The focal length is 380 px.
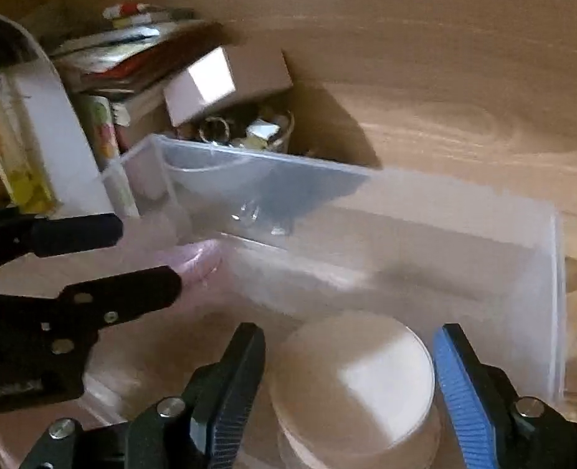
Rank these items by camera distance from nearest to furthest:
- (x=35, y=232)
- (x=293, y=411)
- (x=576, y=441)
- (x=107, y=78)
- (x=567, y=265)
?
(x=576, y=441)
(x=293, y=411)
(x=35, y=232)
(x=567, y=265)
(x=107, y=78)

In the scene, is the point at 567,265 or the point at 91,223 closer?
the point at 91,223

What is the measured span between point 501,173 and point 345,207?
5.54 inches

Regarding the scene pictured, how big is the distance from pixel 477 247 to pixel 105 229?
0.645ft

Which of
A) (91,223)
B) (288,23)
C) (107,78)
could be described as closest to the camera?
(91,223)

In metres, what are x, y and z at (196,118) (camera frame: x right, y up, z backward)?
(-0.070, 0.085, -0.274)

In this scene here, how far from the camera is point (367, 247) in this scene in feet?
0.730

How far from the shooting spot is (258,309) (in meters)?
0.229

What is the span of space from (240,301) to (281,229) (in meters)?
0.053

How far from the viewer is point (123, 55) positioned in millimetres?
230

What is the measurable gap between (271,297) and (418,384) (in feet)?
0.447

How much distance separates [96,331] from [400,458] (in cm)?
11.2

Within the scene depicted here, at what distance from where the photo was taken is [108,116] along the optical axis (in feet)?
0.875

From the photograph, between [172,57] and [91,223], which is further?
[172,57]

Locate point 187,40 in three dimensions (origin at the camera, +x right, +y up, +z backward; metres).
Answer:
(-0.086, 0.155, -0.277)

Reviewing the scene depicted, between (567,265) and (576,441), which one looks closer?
(576,441)

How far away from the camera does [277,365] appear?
0.122m

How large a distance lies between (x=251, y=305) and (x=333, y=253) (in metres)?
0.060

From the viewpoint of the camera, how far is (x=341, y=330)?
12.8 centimetres

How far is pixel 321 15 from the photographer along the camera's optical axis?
0.825 feet

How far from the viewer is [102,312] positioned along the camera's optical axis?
12.9cm

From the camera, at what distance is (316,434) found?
0.102 metres

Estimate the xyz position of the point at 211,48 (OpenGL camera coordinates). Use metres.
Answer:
(-0.072, 0.161, -0.308)
